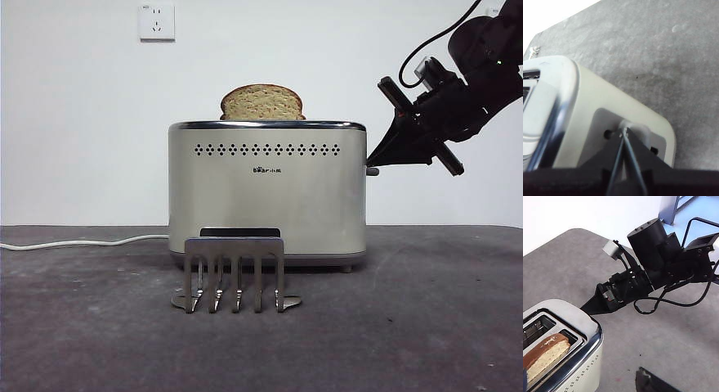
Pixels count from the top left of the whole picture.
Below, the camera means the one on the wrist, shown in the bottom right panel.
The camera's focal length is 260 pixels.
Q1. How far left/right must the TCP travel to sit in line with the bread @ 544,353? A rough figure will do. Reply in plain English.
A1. About 5 centimeters to the left.

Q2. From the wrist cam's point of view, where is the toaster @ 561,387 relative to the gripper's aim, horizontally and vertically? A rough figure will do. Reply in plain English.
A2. Go 3 centimeters to the left and 16 centimeters down.

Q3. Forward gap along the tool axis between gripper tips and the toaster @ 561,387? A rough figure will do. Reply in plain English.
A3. Close to 23 centimeters.

